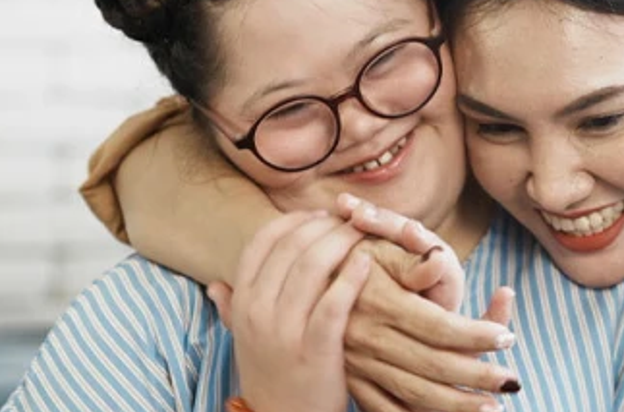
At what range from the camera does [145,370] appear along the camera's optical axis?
51.8 inches

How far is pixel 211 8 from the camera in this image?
4.35 feet

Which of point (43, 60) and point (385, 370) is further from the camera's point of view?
point (43, 60)

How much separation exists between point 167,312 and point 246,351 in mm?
168

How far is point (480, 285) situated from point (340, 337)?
282 mm

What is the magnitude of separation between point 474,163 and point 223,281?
25 cm

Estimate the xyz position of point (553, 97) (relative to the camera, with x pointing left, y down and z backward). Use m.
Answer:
(-0.20, -0.09, -1.30)

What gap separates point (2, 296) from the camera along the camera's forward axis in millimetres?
2791

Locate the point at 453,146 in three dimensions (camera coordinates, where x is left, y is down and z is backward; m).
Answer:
(-0.13, -0.05, -1.39)

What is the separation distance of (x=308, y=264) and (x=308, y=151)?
16 centimetres

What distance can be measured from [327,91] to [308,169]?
3.1 inches

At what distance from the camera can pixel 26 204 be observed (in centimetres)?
278

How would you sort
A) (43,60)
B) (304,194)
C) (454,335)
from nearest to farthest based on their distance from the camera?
(454,335), (304,194), (43,60)

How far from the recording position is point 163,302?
1.35m

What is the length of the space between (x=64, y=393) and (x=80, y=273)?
1.56 m

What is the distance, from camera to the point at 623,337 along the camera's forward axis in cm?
140

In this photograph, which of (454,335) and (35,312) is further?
(35,312)

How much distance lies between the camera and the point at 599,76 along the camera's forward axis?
129cm

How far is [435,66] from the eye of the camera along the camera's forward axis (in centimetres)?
133

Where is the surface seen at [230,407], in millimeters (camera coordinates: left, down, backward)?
(62, 155, -1205)

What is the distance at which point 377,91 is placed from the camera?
51.5 inches

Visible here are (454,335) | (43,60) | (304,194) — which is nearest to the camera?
(454,335)

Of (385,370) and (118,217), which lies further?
(118,217)
